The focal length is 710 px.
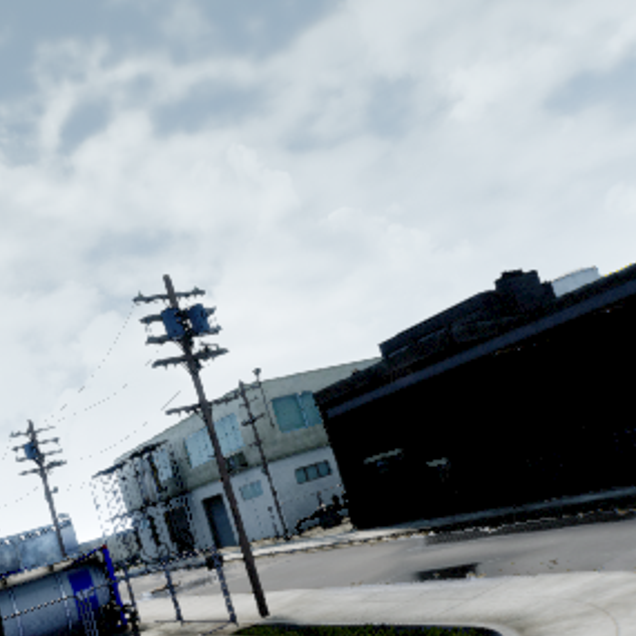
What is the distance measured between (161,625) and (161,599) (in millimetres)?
8186

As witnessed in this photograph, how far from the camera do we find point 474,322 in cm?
3234

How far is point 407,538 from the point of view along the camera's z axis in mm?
27940

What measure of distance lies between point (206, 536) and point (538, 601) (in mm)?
43410

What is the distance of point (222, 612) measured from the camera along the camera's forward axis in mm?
21191

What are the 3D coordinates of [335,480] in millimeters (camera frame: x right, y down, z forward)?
(961, 11107, 46942)

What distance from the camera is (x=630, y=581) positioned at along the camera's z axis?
12.3 metres

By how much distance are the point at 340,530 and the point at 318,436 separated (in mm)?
9794

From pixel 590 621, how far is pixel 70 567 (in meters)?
18.6

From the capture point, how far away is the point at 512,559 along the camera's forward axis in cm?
1812

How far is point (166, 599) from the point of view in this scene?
95.4ft

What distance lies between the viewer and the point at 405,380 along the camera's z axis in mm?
29233

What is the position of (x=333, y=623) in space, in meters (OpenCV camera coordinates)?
(0.29, 6.84, 15.29)

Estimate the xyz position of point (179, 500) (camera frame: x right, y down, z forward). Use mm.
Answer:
(-11317, 14989, 55286)

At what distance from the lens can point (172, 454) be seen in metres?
53.2

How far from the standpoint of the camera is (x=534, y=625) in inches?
441
